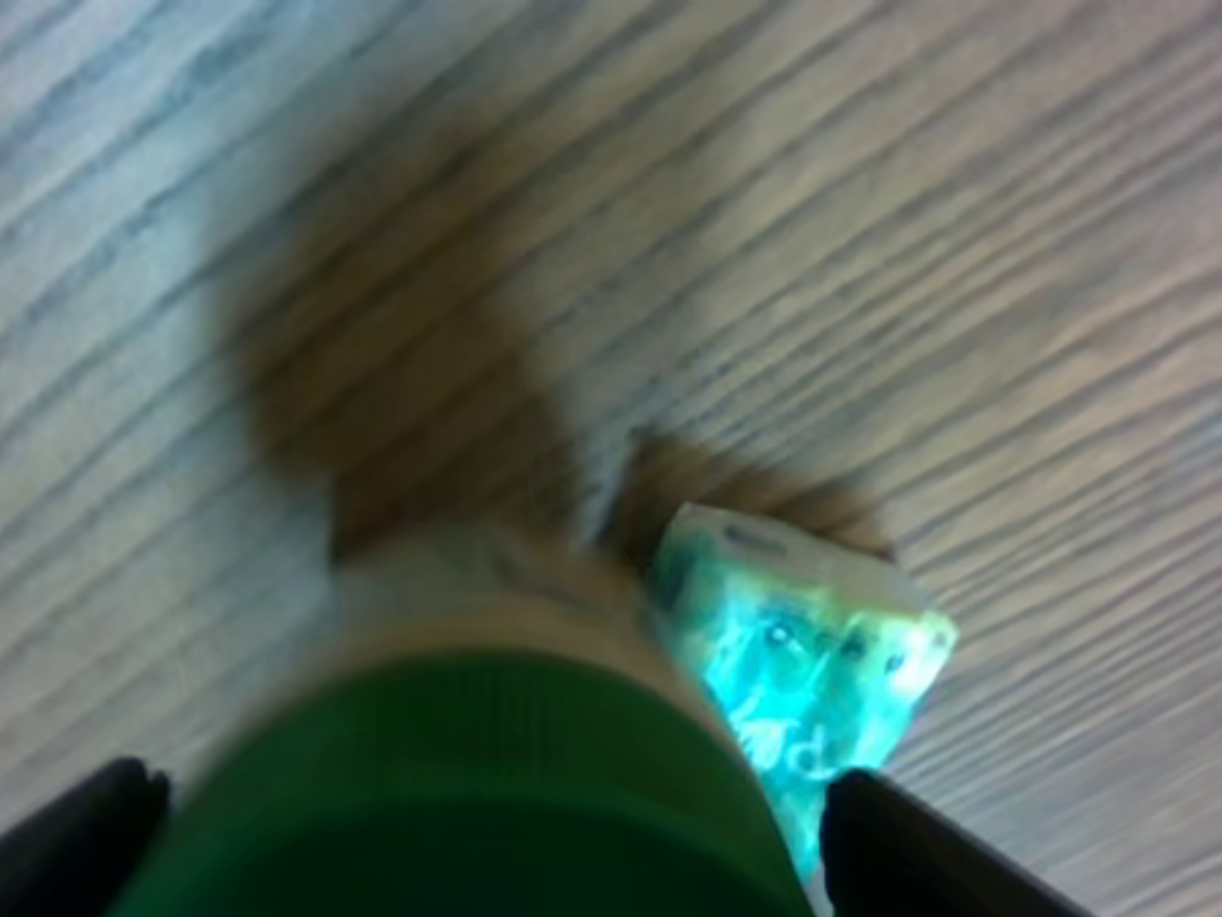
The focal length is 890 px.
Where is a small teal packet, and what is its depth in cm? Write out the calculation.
Location: (812, 640)
Endpoints: (654, 595), (892, 748)
Apparent size = sqrt((892 - 654)^2 + (748 - 595)^2) = 283 px
Real size: about 5.2 cm
Distance from the camera = focal length * real size / apparent size = 890 * 5.2 / 283 = 16.4 cm
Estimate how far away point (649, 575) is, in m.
0.17
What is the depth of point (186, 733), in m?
0.18
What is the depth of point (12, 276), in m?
0.14
